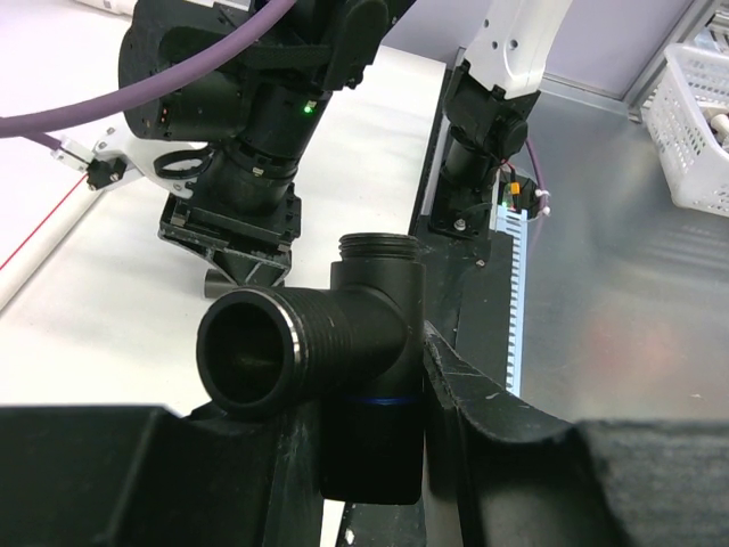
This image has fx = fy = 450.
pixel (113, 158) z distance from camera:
0.303 metres
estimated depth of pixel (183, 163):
0.303 metres
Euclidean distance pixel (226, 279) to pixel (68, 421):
0.382 metres
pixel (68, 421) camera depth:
0.034 metres
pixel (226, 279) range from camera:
0.401 metres
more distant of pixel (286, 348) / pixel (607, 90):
pixel (607, 90)
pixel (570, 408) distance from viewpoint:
0.413 metres
